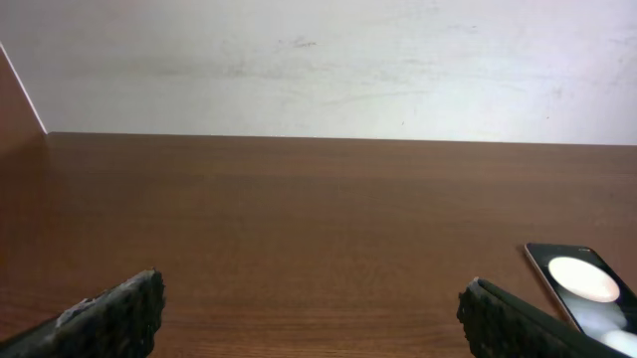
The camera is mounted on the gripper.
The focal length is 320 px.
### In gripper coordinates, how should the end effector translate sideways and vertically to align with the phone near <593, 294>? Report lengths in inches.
10.0 right, then 6.0 down

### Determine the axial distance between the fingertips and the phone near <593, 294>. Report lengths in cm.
14.9

